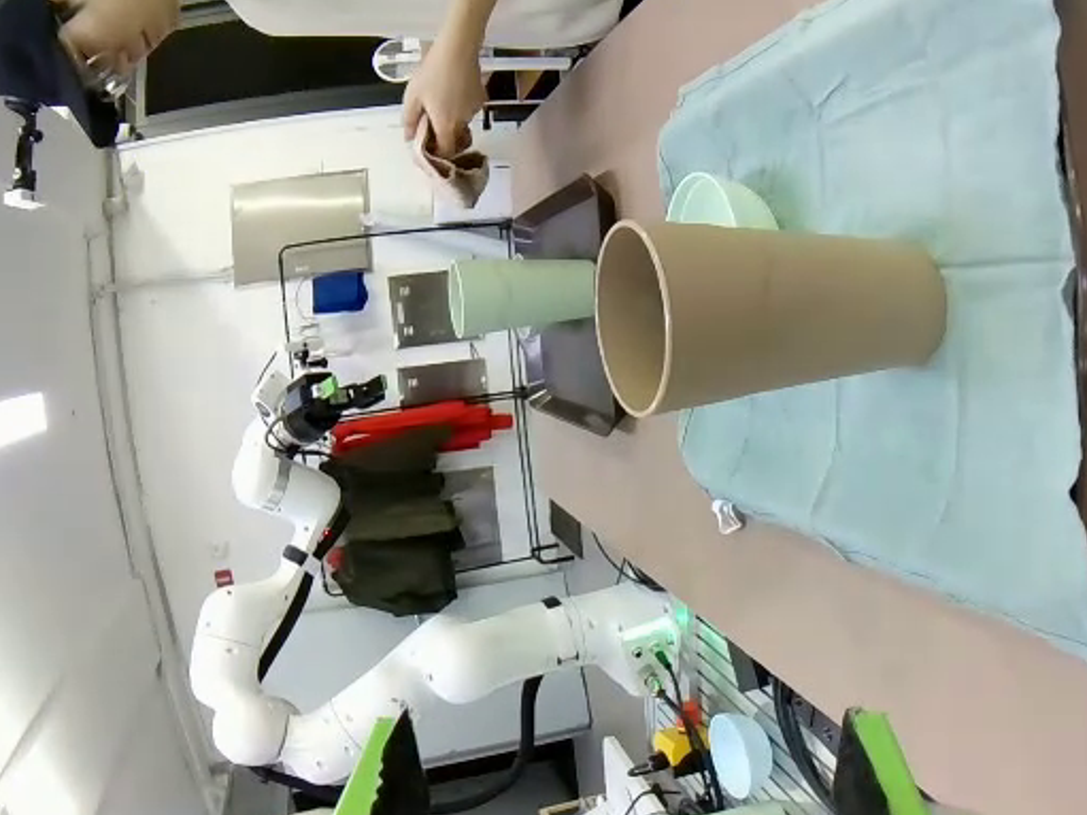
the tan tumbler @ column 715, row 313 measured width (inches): 2.7
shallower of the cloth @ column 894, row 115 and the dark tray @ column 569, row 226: cloth
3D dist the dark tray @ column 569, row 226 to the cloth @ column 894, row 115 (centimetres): 59.8
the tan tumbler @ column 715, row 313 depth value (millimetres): 298
